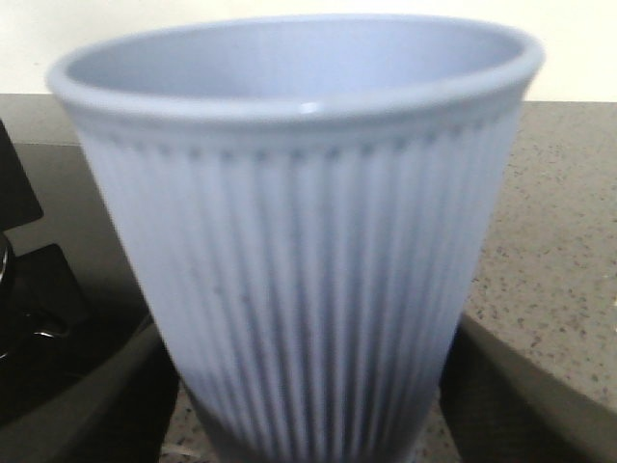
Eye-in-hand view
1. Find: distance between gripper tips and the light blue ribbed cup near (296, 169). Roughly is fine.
That's about 0.08 m.
